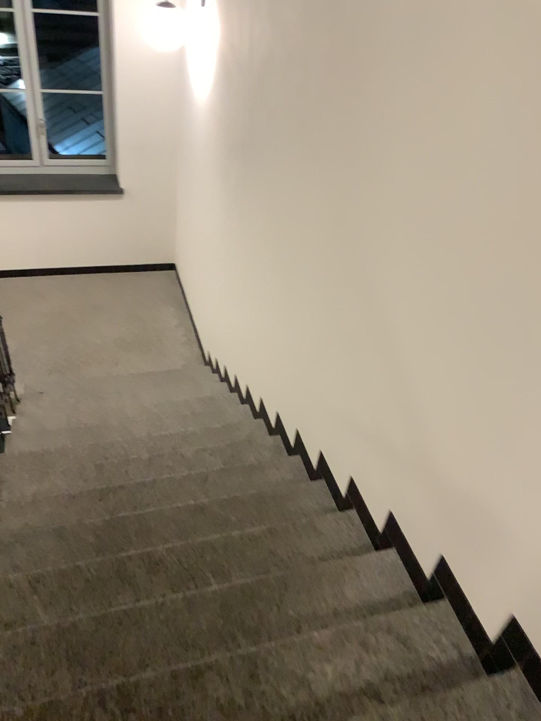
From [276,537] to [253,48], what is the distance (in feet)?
8.97

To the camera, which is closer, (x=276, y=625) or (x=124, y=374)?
(x=276, y=625)

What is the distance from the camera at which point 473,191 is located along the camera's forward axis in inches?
64.7

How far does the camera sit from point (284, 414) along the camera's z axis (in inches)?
136

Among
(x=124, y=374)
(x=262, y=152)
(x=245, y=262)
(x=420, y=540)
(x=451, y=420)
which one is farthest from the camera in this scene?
(x=124, y=374)

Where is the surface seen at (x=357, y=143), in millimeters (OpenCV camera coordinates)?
(334, -791, 2264)

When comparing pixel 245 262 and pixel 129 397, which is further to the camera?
pixel 129 397

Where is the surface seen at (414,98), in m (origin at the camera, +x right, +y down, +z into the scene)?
(0.45, -0.80, 1.88)

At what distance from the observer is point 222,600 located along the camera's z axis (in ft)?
6.74

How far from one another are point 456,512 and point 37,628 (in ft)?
4.60

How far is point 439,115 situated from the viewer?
1.76 metres

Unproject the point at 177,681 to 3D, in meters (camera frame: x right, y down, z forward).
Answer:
(-0.26, 0.91, 1.66)

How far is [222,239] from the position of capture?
4.52m

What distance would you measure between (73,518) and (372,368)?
4.87 ft

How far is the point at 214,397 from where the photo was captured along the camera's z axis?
14.6ft

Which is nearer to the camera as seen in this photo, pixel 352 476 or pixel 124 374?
pixel 352 476

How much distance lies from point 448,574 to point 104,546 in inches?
52.5

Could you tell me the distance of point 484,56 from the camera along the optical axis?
5.09ft

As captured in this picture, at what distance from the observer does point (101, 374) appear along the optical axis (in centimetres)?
493

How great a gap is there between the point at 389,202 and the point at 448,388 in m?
0.69

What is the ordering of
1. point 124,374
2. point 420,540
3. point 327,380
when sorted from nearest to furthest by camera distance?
point 420,540 → point 327,380 → point 124,374

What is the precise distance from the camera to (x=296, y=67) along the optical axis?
2.81 m

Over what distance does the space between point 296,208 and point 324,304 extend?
1.84 ft
